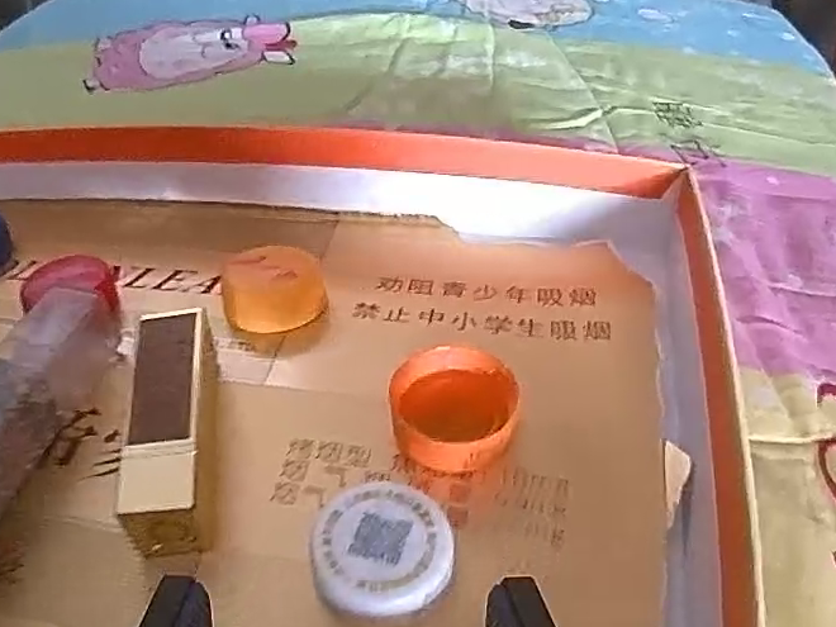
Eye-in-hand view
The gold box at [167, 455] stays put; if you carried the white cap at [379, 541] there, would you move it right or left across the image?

left

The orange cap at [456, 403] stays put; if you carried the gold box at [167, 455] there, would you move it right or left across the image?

right

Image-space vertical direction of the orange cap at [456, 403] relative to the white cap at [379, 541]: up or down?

up

